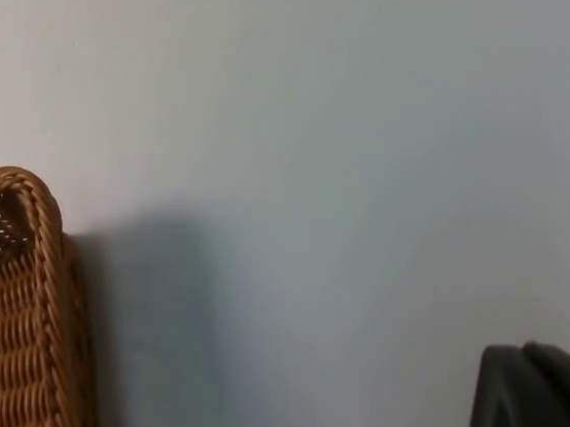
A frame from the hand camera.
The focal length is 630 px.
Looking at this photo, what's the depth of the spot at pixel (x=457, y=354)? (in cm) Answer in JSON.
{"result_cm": 33.7}

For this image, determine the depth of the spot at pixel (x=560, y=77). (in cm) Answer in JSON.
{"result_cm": 36.5}

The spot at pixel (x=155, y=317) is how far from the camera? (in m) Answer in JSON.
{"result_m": 0.405}

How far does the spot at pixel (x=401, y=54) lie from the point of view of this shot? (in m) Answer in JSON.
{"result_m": 0.404}

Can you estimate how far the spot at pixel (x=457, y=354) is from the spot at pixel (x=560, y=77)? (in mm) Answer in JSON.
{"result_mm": 169}

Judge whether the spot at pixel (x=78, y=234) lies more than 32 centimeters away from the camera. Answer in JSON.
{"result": true}

